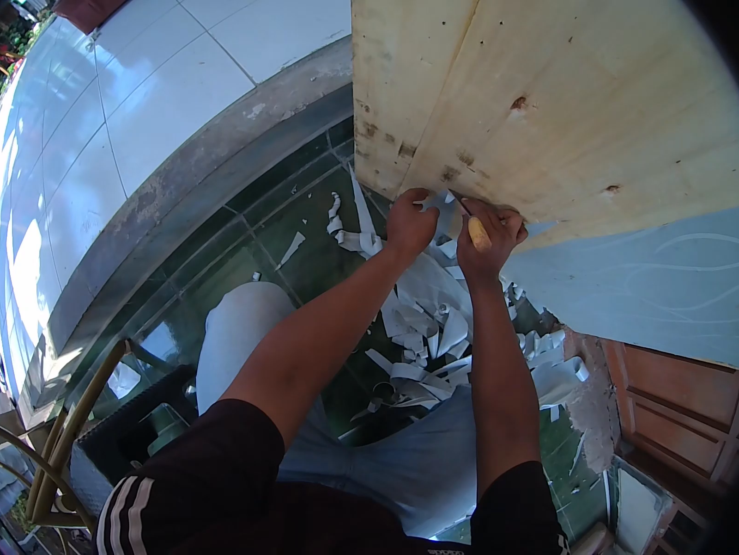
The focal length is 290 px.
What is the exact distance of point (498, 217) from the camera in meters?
0.402

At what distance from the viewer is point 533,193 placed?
1.055ft

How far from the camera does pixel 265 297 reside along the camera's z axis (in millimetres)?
401

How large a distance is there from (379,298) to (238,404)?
0.761ft

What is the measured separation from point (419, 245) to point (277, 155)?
41.3cm

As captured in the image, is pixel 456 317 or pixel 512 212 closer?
pixel 512 212

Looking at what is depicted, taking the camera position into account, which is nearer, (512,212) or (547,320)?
(512,212)

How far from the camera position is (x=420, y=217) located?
43.8 cm

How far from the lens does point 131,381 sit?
2.224 ft

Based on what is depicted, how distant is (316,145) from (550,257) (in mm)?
588

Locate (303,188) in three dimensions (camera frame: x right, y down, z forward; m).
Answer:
(-0.172, -0.239, 0.722)

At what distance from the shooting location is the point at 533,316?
2.488 feet

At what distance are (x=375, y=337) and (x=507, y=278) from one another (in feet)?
1.275

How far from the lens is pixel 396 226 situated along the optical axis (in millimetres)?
429

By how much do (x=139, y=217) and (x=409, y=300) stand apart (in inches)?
26.85

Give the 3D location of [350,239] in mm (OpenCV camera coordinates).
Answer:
(-46, -94, 709)

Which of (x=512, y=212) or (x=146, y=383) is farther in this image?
(x=146, y=383)

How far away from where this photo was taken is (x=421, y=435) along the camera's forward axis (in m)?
0.427

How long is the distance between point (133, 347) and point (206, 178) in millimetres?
671

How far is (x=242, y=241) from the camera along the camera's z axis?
727 millimetres

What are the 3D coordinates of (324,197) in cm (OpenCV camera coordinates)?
(-11.5, -21.0, 71.9)
